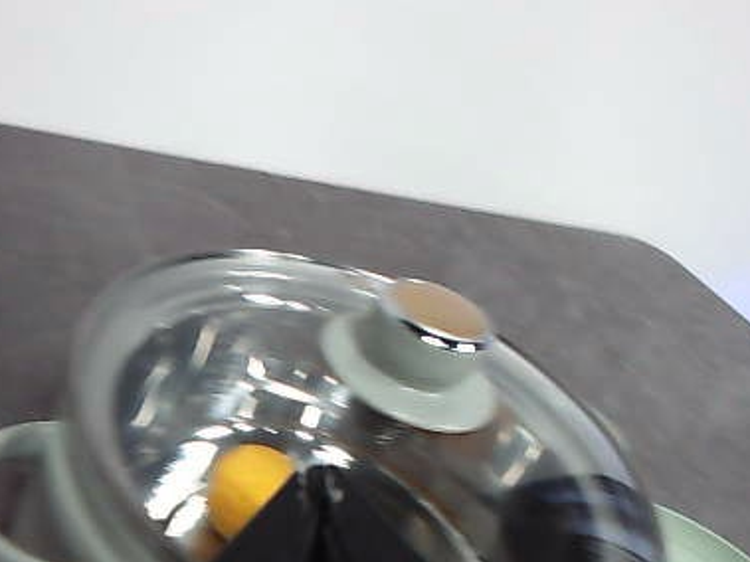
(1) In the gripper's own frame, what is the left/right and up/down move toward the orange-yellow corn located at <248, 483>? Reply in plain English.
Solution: The in-plane displacement from the gripper axis to the orange-yellow corn located at <248, 483> amounts to 1.1 inches to the left and 4.7 inches down.
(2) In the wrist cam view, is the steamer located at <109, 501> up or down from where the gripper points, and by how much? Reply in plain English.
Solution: Should be 3.1 inches down.
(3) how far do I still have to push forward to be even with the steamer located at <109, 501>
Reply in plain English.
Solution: Around 4.9 inches to go.
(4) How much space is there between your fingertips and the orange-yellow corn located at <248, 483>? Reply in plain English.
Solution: 9.2 inches from the fingertips.
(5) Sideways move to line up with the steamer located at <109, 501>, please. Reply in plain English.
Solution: Roughly 2.5 inches to the left for the steamer located at <109, 501>.
